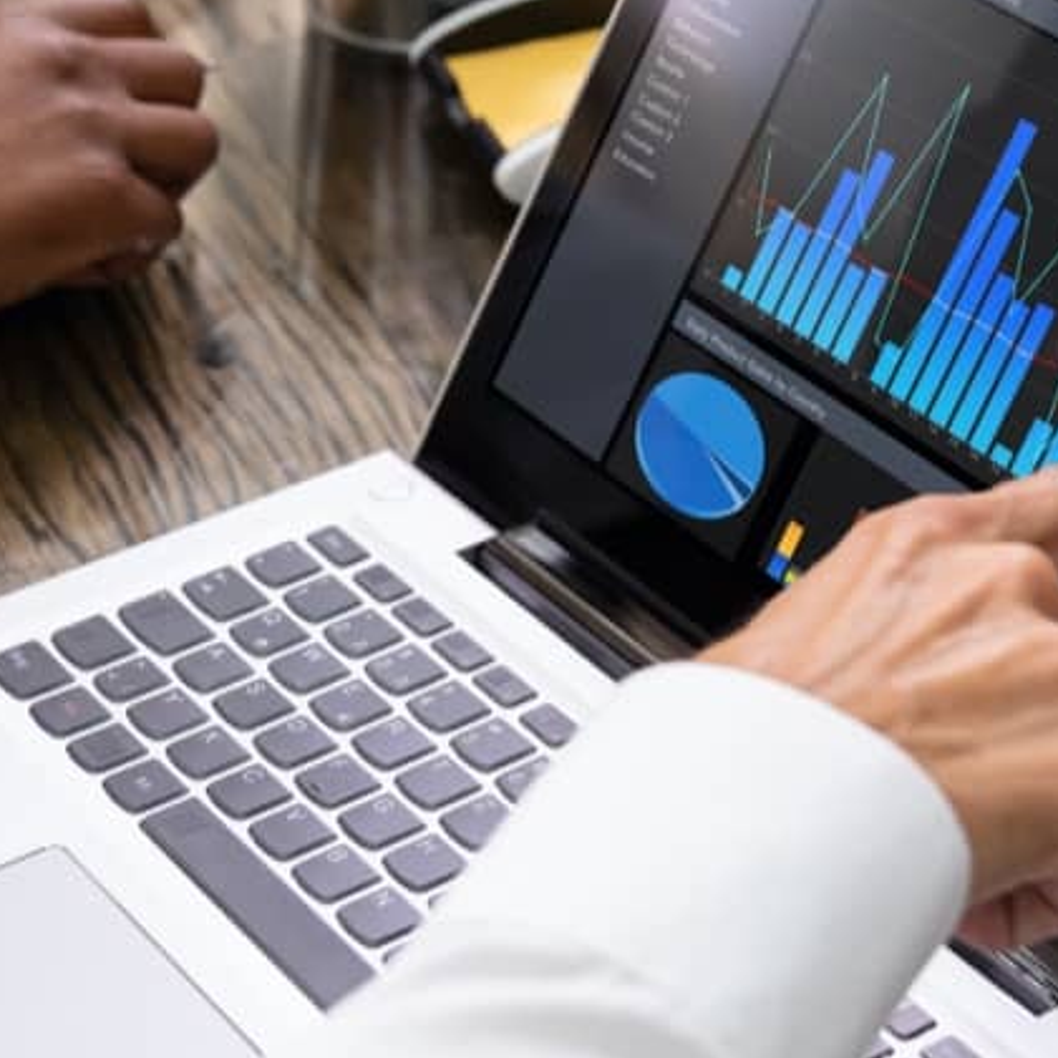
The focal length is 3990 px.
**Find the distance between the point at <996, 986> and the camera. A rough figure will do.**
96cm

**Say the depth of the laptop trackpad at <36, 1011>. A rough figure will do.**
97cm

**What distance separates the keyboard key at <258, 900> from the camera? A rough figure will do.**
99cm

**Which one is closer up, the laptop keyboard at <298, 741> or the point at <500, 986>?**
the point at <500, 986>

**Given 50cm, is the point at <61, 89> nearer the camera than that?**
no

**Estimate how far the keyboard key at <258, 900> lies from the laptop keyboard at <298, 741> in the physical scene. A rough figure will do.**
6cm

